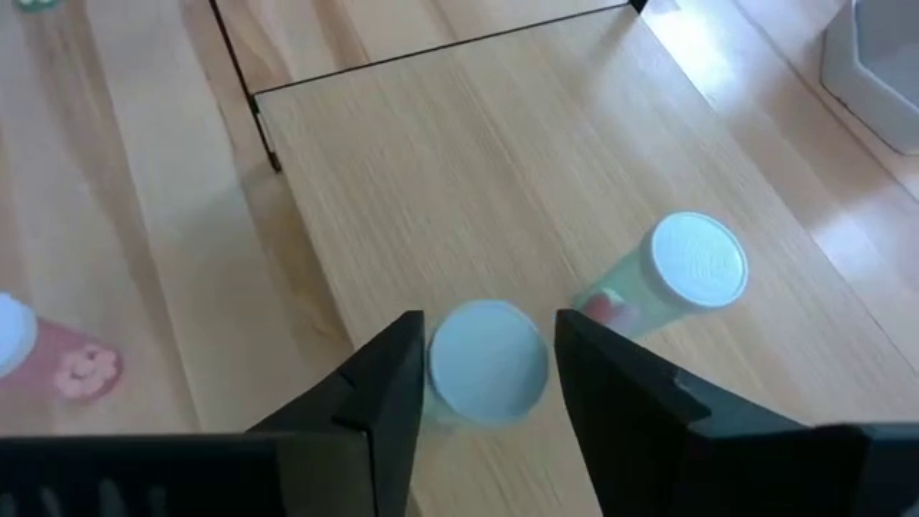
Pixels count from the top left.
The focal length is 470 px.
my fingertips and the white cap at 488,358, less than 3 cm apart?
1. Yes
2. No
1
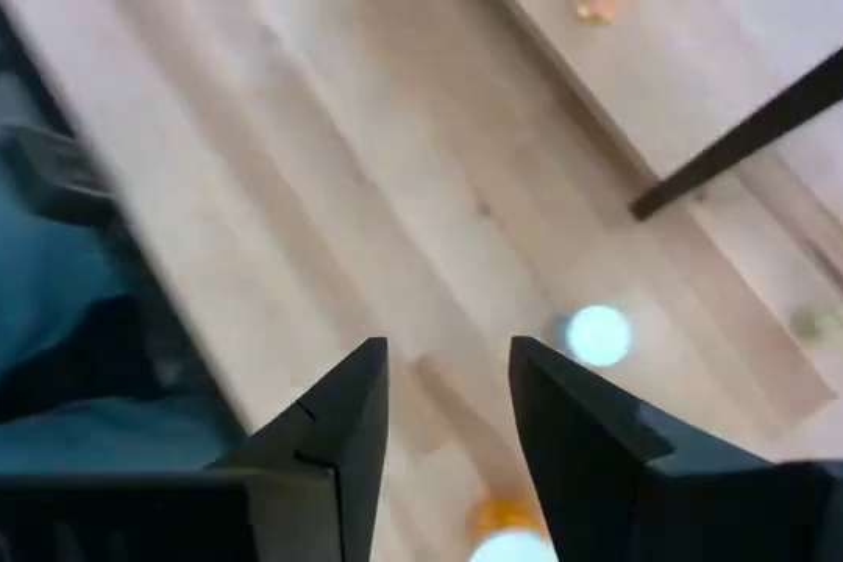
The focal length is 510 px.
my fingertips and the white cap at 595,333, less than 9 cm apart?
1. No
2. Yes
1
